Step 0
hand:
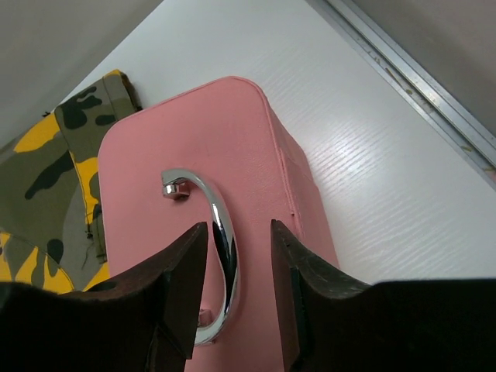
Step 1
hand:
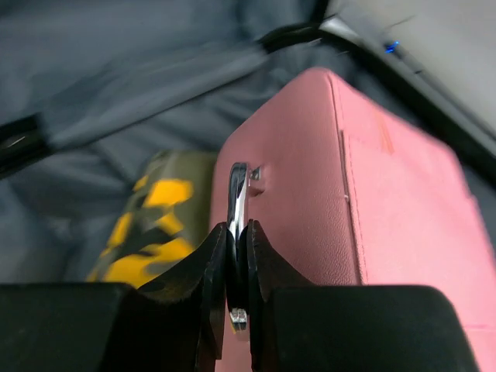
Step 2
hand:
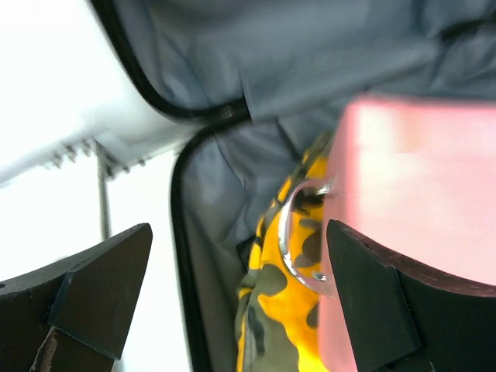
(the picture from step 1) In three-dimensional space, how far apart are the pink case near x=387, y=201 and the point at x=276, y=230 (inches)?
2.3 inches
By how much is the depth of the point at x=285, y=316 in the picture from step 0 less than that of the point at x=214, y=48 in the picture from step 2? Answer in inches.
12.2 inches
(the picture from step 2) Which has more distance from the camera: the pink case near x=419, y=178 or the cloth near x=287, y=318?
the cloth
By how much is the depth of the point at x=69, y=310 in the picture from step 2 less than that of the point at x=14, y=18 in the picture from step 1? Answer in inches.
8.3 inches
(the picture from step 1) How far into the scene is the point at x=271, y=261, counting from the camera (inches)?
3.7 inches
